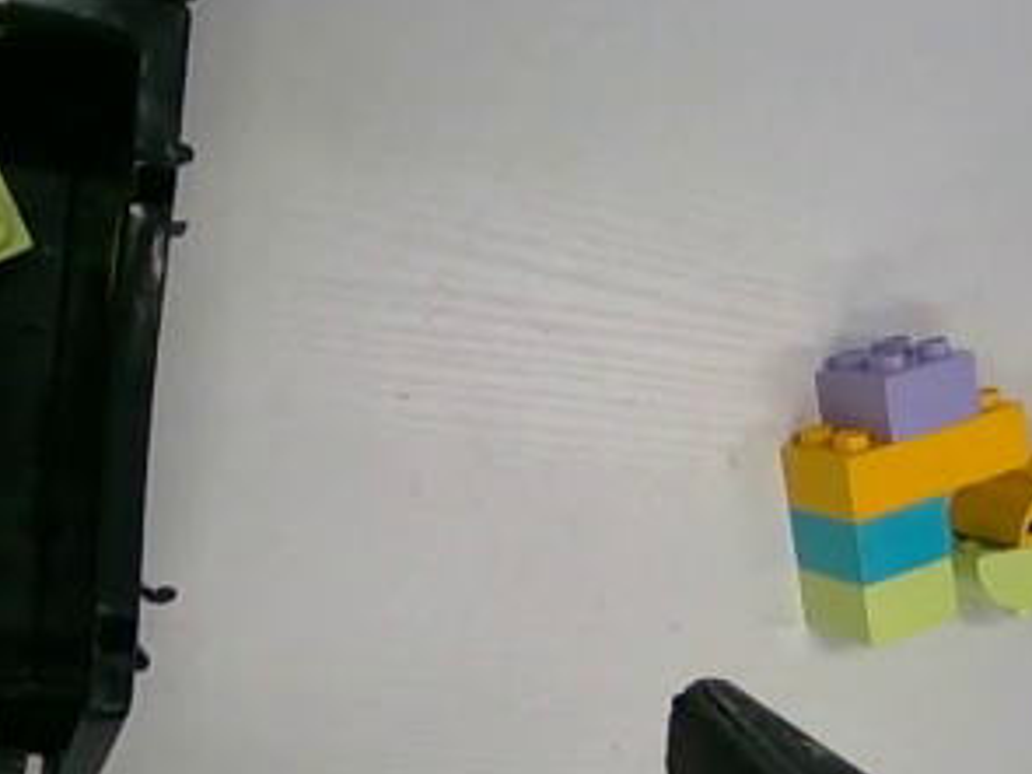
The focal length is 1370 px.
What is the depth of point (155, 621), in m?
0.355
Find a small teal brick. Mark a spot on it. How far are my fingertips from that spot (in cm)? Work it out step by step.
Where the fingertips would meet: pixel (316, 703), depth ≈ 14.9 cm
Small teal brick: pixel (907, 541), depth ≈ 39.0 cm
Forward = object depth − fingertip depth = 39.0 − 14.9 = 24.1 cm
Right of the fingertips ≈ 16.0 cm
Down from the fingertips ≈ -1.9 cm
Straight-line distance = √(forward² + right² + down²) = √(24.1² + 16.0² + (-1.9)²) = 29.0 cm
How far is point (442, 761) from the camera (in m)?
0.389
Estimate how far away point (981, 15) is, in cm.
40.4
